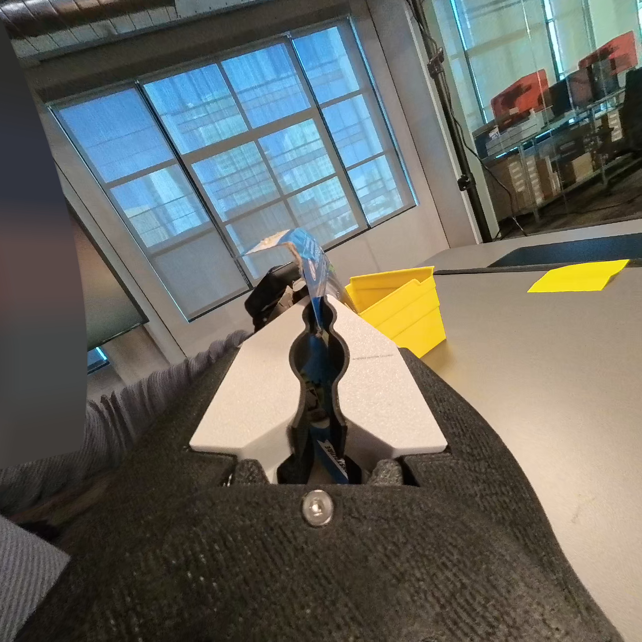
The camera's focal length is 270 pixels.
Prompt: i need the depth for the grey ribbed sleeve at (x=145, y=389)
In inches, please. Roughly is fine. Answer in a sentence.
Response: Seen from the camera, the grey ribbed sleeve at (x=145, y=389) lies at a depth of 14 in.

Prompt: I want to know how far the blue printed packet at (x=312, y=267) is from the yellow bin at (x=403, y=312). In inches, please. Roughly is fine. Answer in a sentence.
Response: Taking depth into account, the blue printed packet at (x=312, y=267) and the yellow bin at (x=403, y=312) are 9 in apart.

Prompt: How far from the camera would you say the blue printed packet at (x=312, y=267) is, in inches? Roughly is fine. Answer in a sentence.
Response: Seen from the camera, the blue printed packet at (x=312, y=267) lies at a depth of 5 in.

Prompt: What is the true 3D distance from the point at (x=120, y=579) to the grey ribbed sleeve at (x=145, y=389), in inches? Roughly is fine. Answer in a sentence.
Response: The actual distance between the point at (x=120, y=579) and the grey ribbed sleeve at (x=145, y=389) is close to 15 in.

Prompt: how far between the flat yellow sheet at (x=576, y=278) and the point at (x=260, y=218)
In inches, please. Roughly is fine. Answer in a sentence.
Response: The straight-line distance between the flat yellow sheet at (x=576, y=278) and the point at (x=260, y=218) is 112 in.

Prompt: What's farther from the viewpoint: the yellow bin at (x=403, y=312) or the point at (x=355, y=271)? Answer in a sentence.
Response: For the yellow bin at (x=403, y=312) versus the point at (x=355, y=271), the deeper object is the point at (x=355, y=271).

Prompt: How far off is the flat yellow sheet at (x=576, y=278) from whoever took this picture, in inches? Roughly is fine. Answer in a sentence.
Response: The distance between the lens and the flat yellow sheet at (x=576, y=278) is 14 in.

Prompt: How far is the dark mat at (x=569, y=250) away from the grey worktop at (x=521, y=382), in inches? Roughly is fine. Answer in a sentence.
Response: The vector from the dark mat at (x=569, y=250) to the grey worktop at (x=521, y=382) has a length of 13 in.

